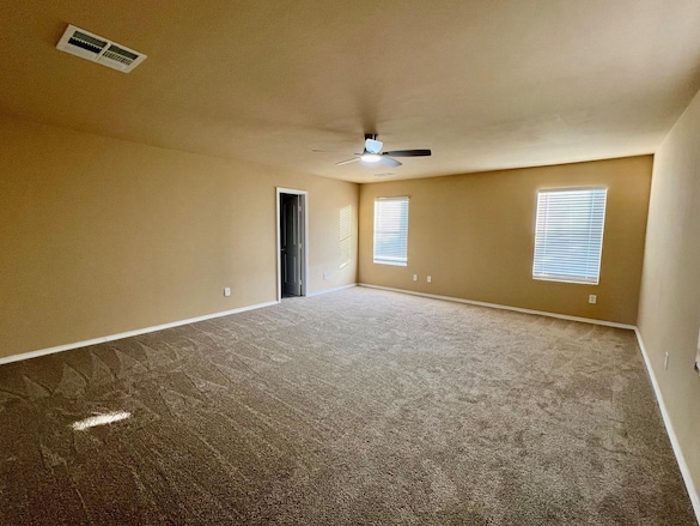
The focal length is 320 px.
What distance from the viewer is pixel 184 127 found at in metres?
3.46

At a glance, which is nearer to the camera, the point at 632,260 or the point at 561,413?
the point at 561,413

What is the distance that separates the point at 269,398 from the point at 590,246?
16.6 feet

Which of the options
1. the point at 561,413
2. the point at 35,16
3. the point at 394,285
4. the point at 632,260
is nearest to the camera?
the point at 35,16

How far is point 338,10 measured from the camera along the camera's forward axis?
154 cm

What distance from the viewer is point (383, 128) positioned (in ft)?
11.1

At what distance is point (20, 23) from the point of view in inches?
67.1

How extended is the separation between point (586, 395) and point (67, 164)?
5747mm

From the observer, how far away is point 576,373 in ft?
10.7

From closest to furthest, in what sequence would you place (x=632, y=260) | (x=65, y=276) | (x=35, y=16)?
(x=35, y=16), (x=65, y=276), (x=632, y=260)

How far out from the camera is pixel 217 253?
16.9ft

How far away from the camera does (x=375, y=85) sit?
2354 millimetres

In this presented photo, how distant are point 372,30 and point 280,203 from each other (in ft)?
16.9

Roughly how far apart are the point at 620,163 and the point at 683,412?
3868mm

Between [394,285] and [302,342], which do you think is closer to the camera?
[302,342]

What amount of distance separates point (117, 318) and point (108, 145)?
211 centimetres

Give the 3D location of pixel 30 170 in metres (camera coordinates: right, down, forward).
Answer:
(-3.33, -0.97, 3.42)

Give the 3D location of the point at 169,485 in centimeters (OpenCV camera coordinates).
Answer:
(-100, 124, 184)

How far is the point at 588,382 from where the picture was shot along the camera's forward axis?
3061 millimetres

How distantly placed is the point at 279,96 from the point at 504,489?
3049 mm

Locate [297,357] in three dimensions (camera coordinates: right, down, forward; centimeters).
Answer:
(-58, 104, 361)

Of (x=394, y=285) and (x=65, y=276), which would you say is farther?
(x=394, y=285)

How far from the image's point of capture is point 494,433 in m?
2.31
